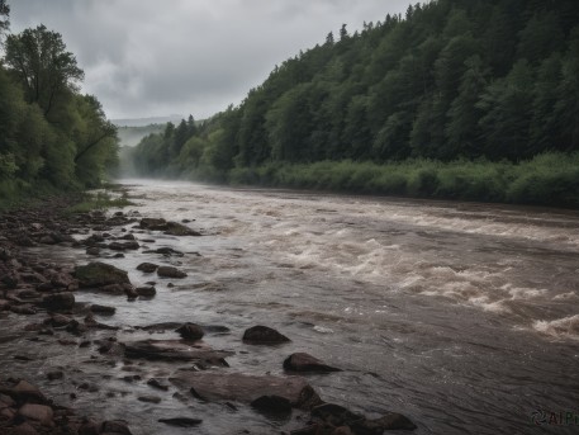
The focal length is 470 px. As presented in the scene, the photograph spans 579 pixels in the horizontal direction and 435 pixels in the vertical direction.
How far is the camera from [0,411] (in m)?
4.45

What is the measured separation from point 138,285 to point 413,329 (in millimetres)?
6173

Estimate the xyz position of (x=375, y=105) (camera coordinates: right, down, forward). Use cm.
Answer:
(1239, -1613, 6915)

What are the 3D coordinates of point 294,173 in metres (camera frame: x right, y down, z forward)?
(0.70, -6.64, 70.94)

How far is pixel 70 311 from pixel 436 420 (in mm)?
6385

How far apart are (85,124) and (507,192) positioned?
43701mm

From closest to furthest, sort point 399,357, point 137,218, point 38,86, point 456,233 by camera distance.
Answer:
point 399,357 < point 456,233 < point 137,218 < point 38,86

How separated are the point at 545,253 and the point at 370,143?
188 ft

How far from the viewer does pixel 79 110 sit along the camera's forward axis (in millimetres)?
56651

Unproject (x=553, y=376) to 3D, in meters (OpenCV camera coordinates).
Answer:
(3.50, 2.11, 6.49)

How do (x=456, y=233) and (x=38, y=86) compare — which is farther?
(x=38, y=86)

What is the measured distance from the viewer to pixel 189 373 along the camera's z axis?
19.7ft

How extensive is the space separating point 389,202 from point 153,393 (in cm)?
3303

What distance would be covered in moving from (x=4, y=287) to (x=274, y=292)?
18.4 ft

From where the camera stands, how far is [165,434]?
15.1ft

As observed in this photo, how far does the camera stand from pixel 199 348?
700cm

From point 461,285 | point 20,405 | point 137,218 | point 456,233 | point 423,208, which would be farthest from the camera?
point 423,208

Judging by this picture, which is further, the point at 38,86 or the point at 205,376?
the point at 38,86

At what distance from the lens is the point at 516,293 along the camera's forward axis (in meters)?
10.5

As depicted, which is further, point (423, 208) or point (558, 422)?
point (423, 208)

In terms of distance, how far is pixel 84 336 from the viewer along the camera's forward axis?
23.4 feet

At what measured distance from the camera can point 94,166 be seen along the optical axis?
5748 cm

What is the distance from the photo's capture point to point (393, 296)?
10.4m
